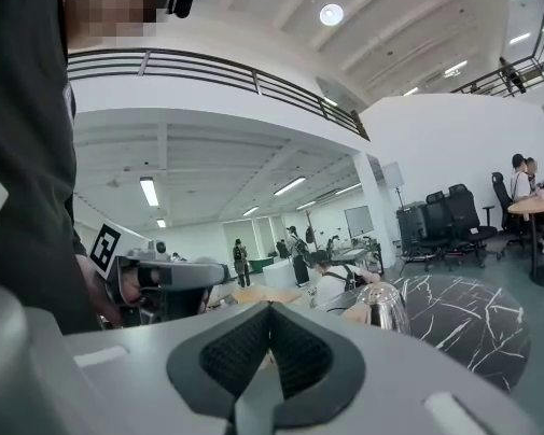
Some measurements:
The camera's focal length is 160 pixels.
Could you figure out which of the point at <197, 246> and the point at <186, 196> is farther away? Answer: The point at <197, 246> is further.
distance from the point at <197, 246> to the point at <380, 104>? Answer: roughly 22.0ft
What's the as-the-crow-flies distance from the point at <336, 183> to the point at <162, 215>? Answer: Just about 18.0ft.
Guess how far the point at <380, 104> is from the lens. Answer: It's about 10.4ft away.
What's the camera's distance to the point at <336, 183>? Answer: About 15.7ft from the camera.
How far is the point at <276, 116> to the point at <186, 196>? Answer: Straight line: 10.0ft.
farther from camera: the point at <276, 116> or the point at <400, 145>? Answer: The point at <400, 145>, it's more distant.
